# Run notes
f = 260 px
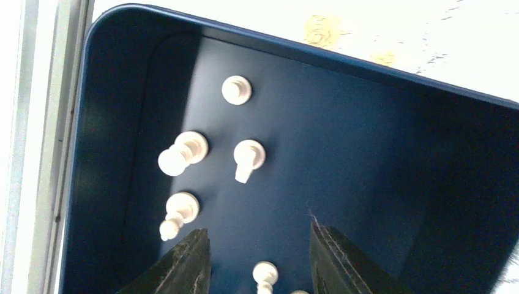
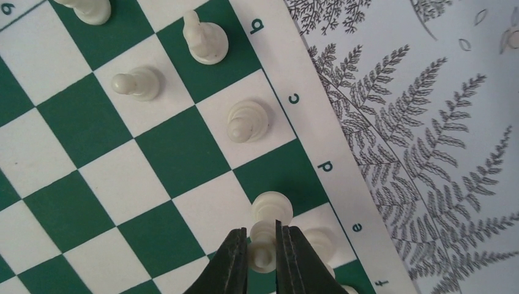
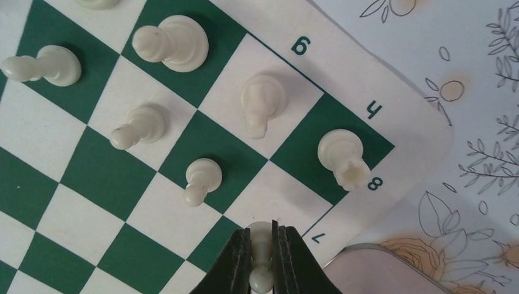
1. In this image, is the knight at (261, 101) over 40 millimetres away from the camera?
yes
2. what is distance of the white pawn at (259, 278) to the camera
86 millimetres
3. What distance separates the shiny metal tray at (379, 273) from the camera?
123 millimetres
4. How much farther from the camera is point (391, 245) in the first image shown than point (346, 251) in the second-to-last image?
28 millimetres
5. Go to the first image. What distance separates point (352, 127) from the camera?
153 millimetres
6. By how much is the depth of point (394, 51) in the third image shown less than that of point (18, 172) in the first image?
72 millimetres
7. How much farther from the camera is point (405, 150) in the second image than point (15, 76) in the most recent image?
40 millimetres
